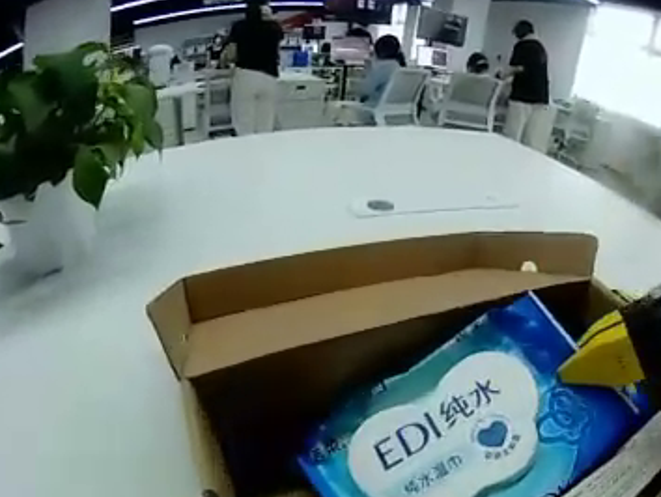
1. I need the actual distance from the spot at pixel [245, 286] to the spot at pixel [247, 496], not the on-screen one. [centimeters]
approx 17.1 cm
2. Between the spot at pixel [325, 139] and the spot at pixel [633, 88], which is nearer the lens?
The spot at pixel [325, 139].
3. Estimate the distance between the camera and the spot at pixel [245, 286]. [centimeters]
32.7 cm.
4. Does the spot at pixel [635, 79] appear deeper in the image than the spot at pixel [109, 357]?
Yep
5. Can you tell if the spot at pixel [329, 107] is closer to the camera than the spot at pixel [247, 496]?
Nope
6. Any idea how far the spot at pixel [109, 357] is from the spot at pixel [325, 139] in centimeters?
They're about 76.0 cm apart.
